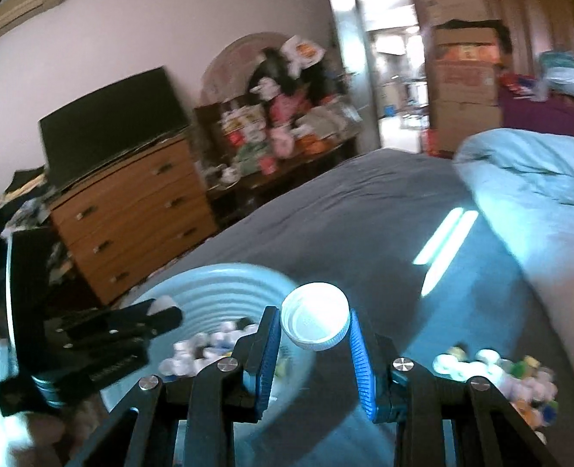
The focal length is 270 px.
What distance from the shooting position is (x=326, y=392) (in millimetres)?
337

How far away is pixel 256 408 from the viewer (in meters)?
0.06

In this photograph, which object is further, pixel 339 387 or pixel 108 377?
pixel 339 387

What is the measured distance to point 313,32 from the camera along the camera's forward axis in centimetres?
191.9

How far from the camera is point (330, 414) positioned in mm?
306

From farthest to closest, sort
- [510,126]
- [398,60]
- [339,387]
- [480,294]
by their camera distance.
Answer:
[398,60]
[510,126]
[480,294]
[339,387]

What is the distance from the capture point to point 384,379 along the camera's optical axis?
68mm

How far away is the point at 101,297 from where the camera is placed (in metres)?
1.06

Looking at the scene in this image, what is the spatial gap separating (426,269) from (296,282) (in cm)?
29.0

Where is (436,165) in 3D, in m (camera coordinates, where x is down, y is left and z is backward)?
(-0.306, -0.641, -0.993)

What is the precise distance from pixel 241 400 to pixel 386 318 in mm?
432

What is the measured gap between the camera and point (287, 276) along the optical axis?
0.59 metres

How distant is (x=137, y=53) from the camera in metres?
1.17

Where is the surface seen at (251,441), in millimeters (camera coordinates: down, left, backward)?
(290, 57, -287)

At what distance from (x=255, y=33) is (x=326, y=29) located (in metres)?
0.83

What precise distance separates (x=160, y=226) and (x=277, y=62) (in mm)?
1358

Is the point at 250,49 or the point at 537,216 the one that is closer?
the point at 537,216

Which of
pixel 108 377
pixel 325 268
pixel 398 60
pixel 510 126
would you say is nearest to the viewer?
pixel 108 377

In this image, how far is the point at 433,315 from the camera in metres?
0.41

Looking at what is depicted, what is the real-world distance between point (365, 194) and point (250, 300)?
57.4 centimetres

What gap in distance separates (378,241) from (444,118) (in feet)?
3.96

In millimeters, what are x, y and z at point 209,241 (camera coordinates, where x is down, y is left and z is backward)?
(24, 241, -801)
